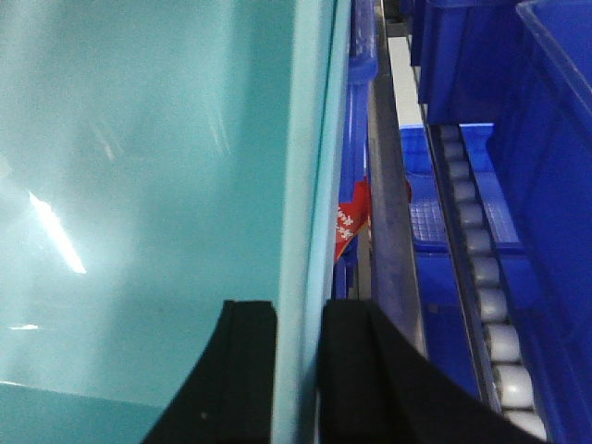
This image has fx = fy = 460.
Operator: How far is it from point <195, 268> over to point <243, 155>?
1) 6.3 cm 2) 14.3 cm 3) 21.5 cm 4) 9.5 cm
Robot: 1
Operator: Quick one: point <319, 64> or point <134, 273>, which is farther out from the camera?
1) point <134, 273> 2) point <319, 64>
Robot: 1
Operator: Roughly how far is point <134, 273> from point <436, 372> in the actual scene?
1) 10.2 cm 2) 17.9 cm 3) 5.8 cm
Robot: 2
